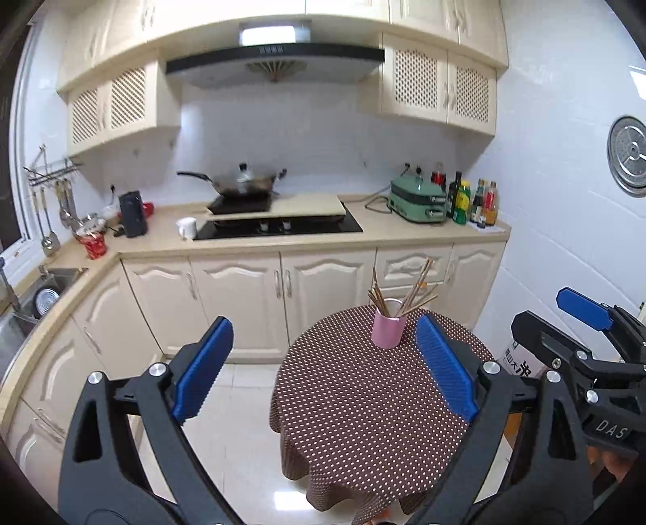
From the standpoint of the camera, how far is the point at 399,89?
971 mm

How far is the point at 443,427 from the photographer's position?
37.1 centimetres

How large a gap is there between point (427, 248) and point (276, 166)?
93.9 cm

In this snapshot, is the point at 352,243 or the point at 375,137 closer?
the point at 352,243

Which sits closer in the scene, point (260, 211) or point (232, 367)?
point (260, 211)

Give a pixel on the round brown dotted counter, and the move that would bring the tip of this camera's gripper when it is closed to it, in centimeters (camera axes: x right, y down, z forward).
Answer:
[363,408], offset (8.3, 30.0, 31.3)

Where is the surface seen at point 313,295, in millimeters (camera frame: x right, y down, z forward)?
(-50, 206, 1107)

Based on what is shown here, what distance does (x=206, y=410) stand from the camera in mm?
977

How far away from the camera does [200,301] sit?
3.444ft

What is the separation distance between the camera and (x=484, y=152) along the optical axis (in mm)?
1229

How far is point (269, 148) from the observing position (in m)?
1.33

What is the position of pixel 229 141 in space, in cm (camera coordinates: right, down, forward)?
(-54.3, -62.2, 127.1)

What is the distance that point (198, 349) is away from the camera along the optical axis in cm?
8.8

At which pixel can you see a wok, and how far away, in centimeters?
[242,184], 104.4 centimeters

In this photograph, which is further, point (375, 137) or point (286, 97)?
point (375, 137)

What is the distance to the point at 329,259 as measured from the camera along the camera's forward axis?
3.394 ft

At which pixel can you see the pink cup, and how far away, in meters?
(388,331), 0.573 meters

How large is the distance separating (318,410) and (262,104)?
1423mm

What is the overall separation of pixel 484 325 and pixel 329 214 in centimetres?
122.1

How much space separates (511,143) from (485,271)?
74.9 cm

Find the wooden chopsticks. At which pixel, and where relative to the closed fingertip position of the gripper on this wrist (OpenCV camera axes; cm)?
[412, 295], offset (21.8, 7.9, 44.9)
